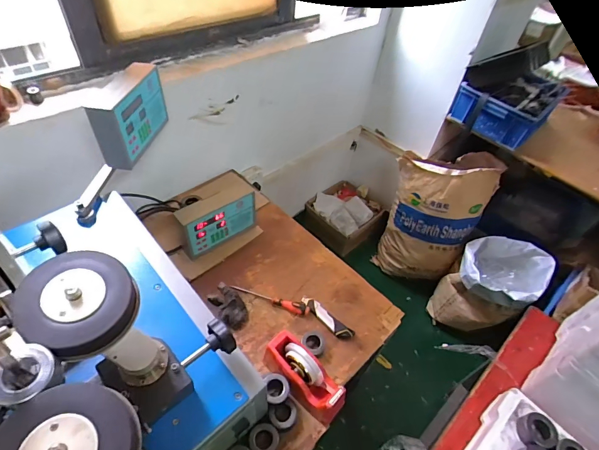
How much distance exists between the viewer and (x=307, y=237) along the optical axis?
3.660ft

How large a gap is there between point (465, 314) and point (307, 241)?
35.08 inches

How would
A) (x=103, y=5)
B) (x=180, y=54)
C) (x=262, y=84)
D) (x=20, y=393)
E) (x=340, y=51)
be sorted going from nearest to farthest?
(x=20, y=393) < (x=103, y=5) < (x=180, y=54) < (x=262, y=84) < (x=340, y=51)

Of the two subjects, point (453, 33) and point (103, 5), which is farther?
point (453, 33)

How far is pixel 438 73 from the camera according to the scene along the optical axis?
1402 millimetres

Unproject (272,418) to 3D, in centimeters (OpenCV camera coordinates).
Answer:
(-5.5, 40.1, 73.6)

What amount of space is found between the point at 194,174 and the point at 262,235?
0.38 meters

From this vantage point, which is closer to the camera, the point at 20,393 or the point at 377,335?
the point at 20,393

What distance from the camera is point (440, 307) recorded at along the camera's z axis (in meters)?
1.61

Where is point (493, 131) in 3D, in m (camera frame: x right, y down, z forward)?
(0.737, -0.355, 1.347)

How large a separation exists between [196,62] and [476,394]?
1.12 m

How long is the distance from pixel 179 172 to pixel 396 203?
3.119 ft

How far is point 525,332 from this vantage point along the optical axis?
890mm

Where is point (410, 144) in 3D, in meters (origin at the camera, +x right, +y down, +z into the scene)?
(0.492, -0.355, 1.572)

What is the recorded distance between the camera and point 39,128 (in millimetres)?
787

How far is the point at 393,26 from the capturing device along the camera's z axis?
56.24 inches

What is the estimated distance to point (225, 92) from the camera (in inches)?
43.39

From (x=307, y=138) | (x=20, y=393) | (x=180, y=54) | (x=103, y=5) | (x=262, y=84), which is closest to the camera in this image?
(x=20, y=393)

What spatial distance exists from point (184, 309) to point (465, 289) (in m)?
1.26

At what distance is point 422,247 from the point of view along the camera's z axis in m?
1.64

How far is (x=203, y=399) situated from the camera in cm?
61.0

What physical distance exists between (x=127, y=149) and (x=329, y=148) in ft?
3.52

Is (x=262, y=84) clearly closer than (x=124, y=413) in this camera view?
No
